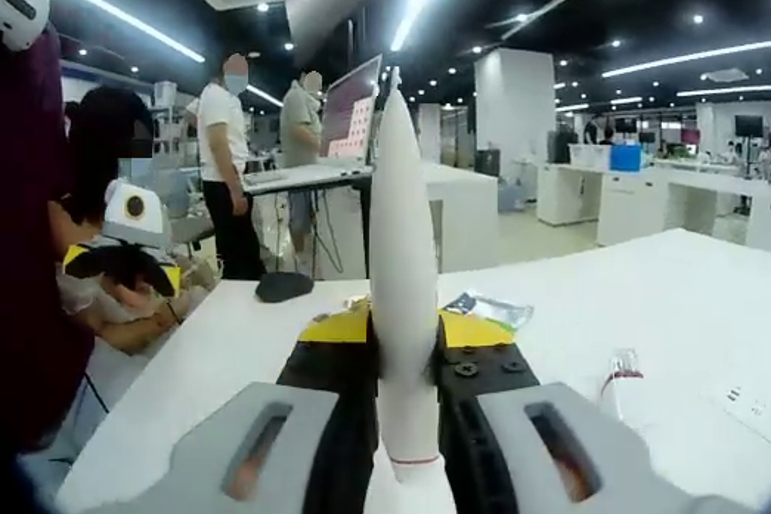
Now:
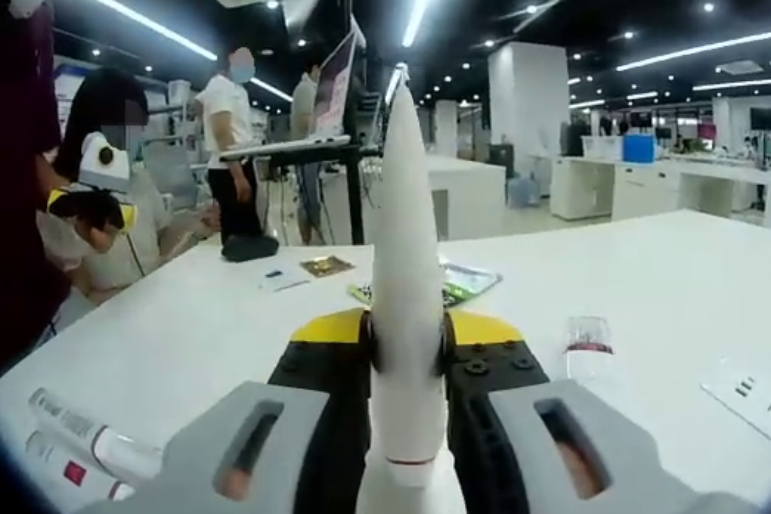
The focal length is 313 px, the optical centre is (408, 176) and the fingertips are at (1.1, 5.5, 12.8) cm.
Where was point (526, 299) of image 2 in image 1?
[547, 329]
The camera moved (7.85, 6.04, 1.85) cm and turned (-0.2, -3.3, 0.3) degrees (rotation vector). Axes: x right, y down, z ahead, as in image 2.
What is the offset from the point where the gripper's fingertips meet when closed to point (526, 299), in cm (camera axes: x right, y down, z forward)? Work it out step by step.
Same point in image 1: (547, 329)
Lens distortion: too large to triangulate
Depth by eye ≈ 30.5 cm
Right of the camera ≈ 12.9 cm
Down from the camera ≈ 13.3 cm
From the fingertips = (right, down, depth) - fingertips = (12.9, 13.3, 30.5) - (1.1, 5.5, 12.8) = (11.8, 7.8, 17.7) cm
If I closed now, would that point be between the fingertips? no
